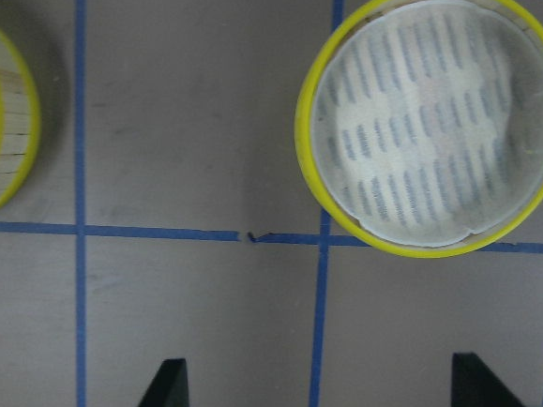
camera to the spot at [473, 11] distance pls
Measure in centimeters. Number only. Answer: 36.0
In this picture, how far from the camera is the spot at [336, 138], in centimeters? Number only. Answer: 38.5
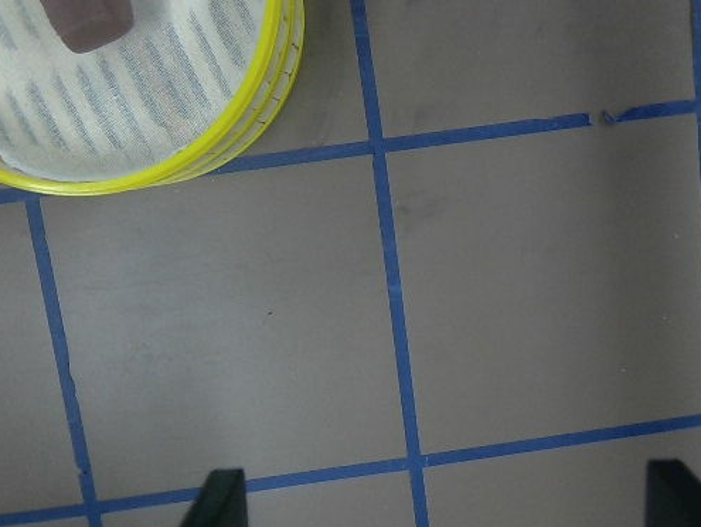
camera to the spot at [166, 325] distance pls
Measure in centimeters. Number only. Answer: 48.6
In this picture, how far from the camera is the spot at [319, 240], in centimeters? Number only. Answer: 47.3
